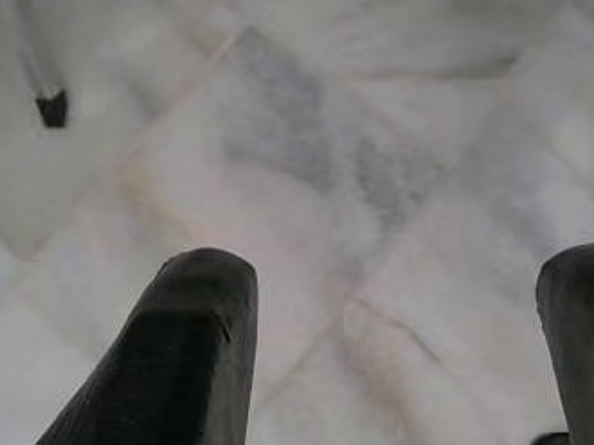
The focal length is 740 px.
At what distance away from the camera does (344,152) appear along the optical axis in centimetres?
70.9

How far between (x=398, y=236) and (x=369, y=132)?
0.108 metres

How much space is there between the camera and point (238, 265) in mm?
113

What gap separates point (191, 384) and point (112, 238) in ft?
2.230

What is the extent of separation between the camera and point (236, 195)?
0.716 meters

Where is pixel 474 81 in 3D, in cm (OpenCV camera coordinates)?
(17.4, -13.9, 70.5)

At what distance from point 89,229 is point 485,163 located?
392 mm

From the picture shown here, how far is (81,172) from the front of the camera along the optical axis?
2.462 ft

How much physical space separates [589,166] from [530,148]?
0.058 metres

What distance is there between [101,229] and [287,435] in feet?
0.887

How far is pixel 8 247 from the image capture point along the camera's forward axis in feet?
2.446

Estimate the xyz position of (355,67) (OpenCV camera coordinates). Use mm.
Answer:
(59, -156, 729)

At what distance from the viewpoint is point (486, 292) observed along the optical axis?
0.655 meters

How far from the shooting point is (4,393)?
2.327ft

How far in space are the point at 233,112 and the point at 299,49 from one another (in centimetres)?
9.4

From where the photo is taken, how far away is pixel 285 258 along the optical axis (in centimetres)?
69.3

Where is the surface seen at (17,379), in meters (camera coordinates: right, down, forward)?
(-0.266, 0.149, 0.711)

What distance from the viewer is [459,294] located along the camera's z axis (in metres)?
0.659
